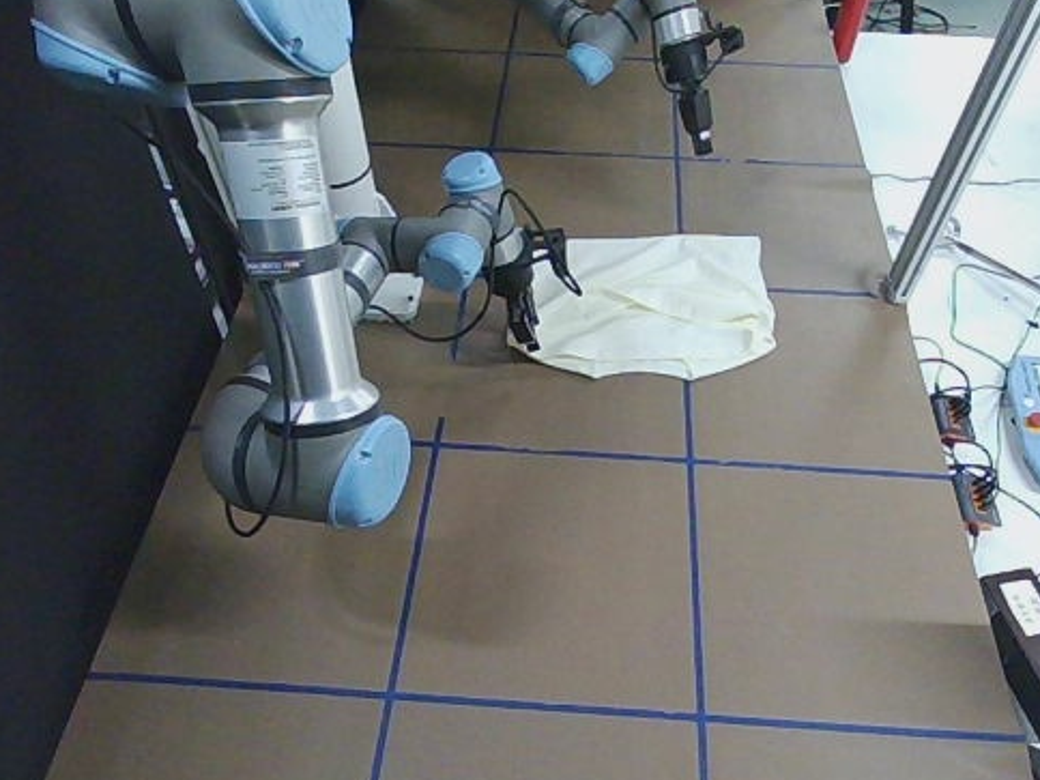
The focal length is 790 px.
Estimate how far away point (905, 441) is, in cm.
126.3
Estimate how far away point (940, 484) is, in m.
1.214
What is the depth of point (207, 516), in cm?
117.6
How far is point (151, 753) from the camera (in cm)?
98.1
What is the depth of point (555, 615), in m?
1.086
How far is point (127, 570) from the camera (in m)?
1.151
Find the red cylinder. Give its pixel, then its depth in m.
(854, 5), 2.014 m
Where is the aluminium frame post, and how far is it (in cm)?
(1036, 7), 101.4 cm
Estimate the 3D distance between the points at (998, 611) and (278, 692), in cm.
99.7
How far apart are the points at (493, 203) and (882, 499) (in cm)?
71.6
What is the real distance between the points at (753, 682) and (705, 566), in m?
0.174
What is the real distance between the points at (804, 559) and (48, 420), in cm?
101.6
